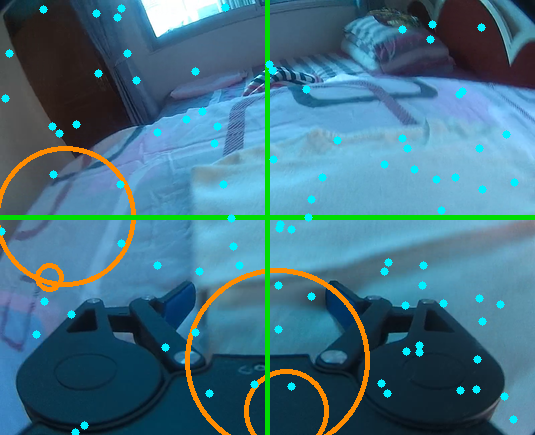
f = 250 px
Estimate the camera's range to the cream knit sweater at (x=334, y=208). Close to 192 mm.
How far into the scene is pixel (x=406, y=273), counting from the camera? That's 142 mm.
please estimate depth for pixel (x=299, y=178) The camera is 224 mm from pixel (x=299, y=178).
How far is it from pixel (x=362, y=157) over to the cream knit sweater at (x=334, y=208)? Close to 77 mm.
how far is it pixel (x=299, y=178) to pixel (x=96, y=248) My estimate is 235 mm.
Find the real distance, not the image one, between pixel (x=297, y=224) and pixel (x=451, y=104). Just about 343 mm.
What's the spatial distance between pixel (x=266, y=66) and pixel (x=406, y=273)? About 1759 mm apart.
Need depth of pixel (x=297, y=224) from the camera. 189 mm or so.
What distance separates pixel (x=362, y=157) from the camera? Maybe 227 mm.
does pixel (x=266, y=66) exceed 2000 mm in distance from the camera No.
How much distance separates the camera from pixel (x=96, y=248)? 240 mm or so.
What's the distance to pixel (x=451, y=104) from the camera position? 273 mm from the camera.
